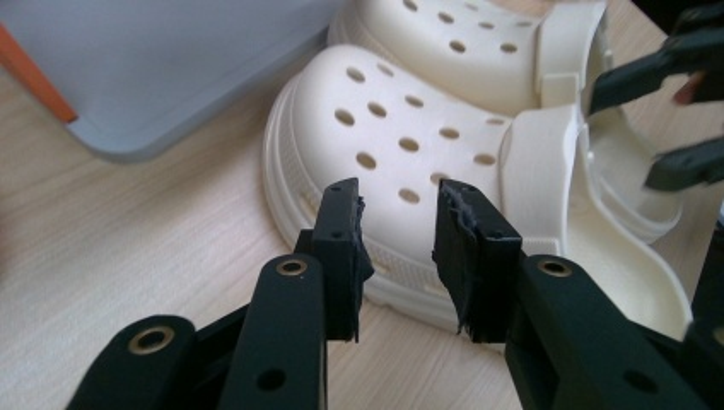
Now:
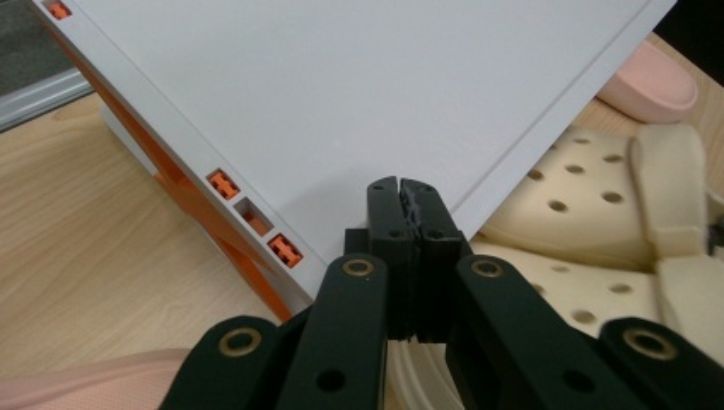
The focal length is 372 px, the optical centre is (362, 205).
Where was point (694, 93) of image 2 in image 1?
out of view
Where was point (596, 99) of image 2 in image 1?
out of view
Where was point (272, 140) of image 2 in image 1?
out of view
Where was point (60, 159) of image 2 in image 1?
out of view
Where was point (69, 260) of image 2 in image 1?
out of view
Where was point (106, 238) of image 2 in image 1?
out of view
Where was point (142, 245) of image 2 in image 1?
out of view
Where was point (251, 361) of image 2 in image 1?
on the gripper
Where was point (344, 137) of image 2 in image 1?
out of view
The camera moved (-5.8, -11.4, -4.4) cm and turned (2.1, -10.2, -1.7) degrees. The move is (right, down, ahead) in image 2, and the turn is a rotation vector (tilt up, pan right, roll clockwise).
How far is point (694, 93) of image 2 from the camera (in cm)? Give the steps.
Match in image 1: out of view, so can't triangulate
Depth ~ 38.1 cm
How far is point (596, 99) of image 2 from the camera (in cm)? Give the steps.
Match in image 1: out of view, so can't triangulate
Depth ~ 39.5 cm
